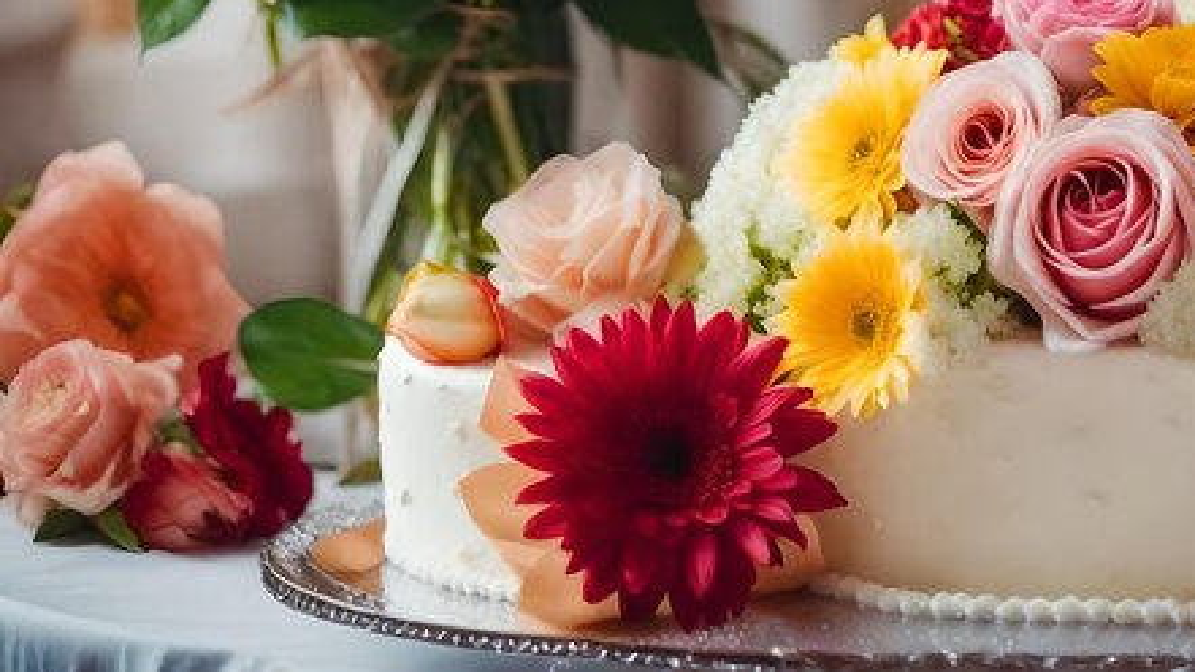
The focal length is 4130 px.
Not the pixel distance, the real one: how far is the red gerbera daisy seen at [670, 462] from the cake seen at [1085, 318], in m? 0.142 m
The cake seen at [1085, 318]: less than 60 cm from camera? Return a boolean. False
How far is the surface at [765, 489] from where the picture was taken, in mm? 1322 mm
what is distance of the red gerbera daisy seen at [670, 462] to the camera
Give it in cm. 133.8 cm
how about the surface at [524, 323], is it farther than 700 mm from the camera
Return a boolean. True
